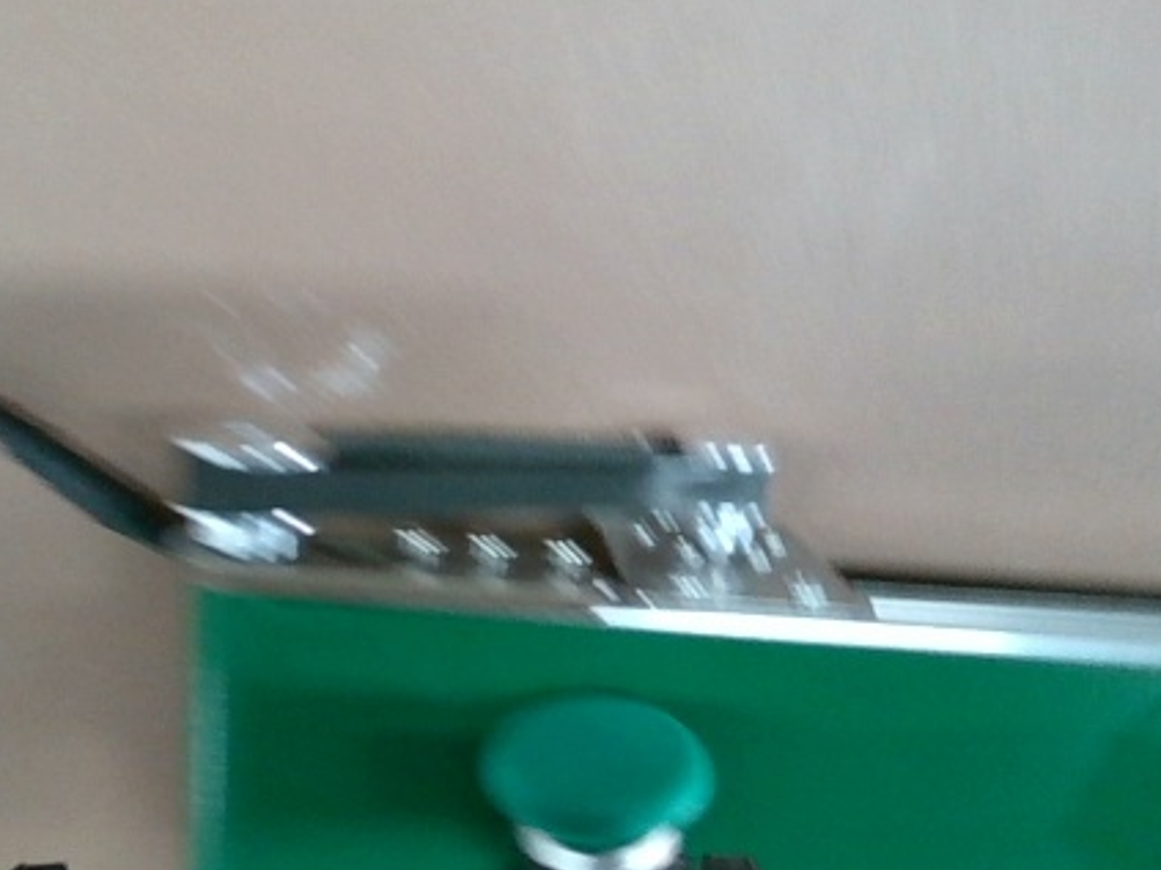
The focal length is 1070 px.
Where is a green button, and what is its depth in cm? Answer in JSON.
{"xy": [594, 769], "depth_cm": 21.1}
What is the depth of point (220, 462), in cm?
19.9
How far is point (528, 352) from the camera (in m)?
0.259
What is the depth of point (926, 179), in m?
0.250
